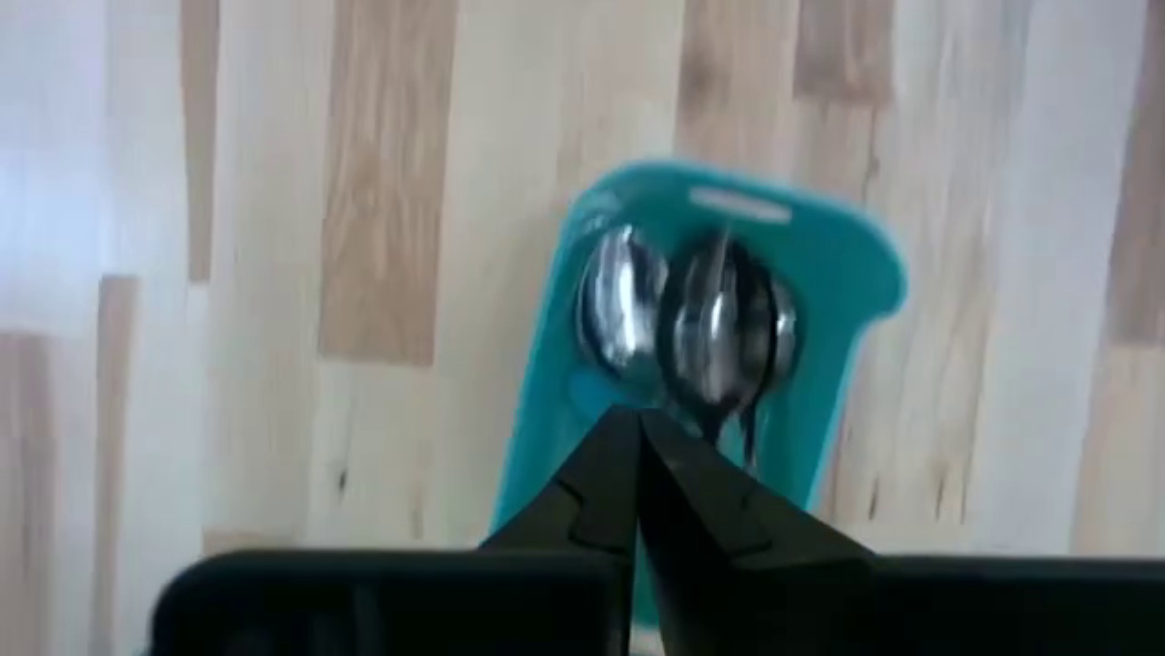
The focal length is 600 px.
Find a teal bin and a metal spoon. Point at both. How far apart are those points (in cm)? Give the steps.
Teal bin: at (814, 239), depth ≈ 18.4 cm
Metal spoon: at (621, 290), depth ≈ 20.5 cm
Gap across the image ≈ 6.0 cm
Depth gap = 20.5 - 18.4 = 2.1 cm
Distance = sqrt(gap across the image^2 + depth gap^2) = sqrt(6.0^2 + 2.1^2) = 6.4 cm
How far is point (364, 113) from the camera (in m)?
0.228
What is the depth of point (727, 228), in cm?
19.8
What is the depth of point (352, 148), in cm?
22.9
